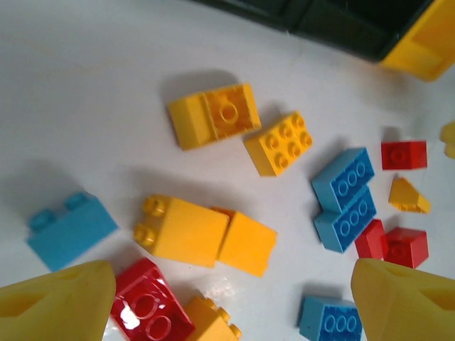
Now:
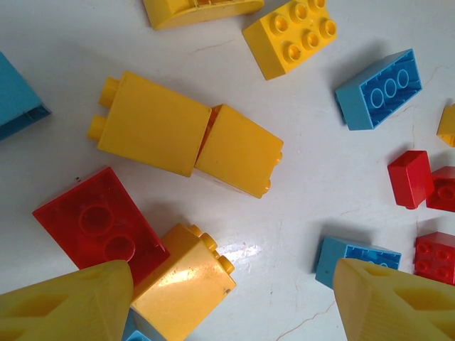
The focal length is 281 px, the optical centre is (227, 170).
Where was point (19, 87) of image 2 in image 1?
[107, 220]
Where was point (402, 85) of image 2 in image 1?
[360, 175]
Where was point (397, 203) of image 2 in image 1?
hidden
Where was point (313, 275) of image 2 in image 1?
[298, 329]
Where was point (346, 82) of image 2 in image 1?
[319, 170]
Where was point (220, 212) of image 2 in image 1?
[226, 284]
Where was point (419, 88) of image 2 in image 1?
[373, 174]
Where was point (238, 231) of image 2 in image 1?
[239, 298]
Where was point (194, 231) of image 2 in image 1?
[211, 306]
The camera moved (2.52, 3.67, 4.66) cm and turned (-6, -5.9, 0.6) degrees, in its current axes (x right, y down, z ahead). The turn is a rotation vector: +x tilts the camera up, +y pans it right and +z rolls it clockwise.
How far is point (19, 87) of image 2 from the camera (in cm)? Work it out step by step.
Match in image 1: (107, 220)
Lens distortion: small
Corrected for the turn = (107, 220) rotated by (6, 5.9, -0.6) degrees = (142, 190)
Disparity in x = 142 - 19 = 123 px
Pixels from centre = 142 - 227 = -85 px
Depth = (focal length × move right - pixels from centre × move ahead) / disparity = (281 × 2.52 - (-85) × 4.66) / 123 = (708.12 - (-396.1)) / 123 = 1104.22 / 123 = 9.0 cm
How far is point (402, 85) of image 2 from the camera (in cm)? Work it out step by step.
Match in image 1: (360, 175)
Lens distortion: small
Corrected for the turn = (360, 175) rotated by (6, 5.9, -0.6) degrees = (398, 143)
Disparity in y = 143 - 85 = 58 px
Pixels from centre = 143 - 170 = -27 px
Depth = (focal length × move down - pixels from centre × move ahead) / disparity = (281 × 3.67 - (-27) × 4.66) / 58 = (1031.27 - (-125.82)) / 58 = 1157.09 / 58 = 19.9 cm
